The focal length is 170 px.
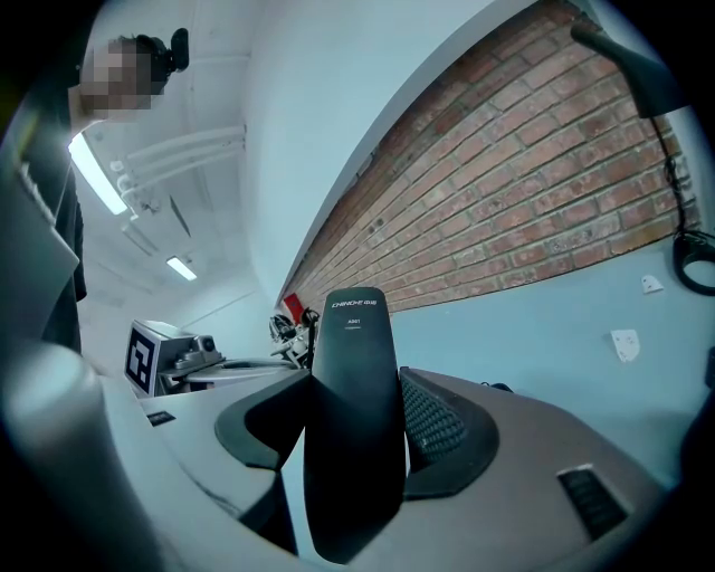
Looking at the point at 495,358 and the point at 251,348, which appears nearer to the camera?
the point at 495,358

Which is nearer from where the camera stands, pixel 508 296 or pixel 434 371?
pixel 434 371

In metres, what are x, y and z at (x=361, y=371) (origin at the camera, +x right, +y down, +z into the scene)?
(0.003, 0.056, 0.102)

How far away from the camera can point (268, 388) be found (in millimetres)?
75

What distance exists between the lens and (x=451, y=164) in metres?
0.424

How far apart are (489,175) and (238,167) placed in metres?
2.762

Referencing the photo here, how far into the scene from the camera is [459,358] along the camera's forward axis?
1.113 ft

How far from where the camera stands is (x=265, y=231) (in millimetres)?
1808

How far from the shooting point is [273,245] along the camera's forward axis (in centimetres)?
175.9

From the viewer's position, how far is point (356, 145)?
487 mm

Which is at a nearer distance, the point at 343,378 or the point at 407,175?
the point at 343,378

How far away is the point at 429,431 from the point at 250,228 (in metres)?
3.134

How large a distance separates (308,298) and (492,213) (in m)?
1.950

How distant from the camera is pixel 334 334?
0.115m

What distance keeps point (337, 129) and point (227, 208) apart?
2.987 meters

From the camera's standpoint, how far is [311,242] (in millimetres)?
1258

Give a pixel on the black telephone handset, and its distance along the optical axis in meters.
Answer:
[354, 369], 0.102 meters

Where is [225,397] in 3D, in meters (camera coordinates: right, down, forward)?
(-0.058, 0.050, 0.055)
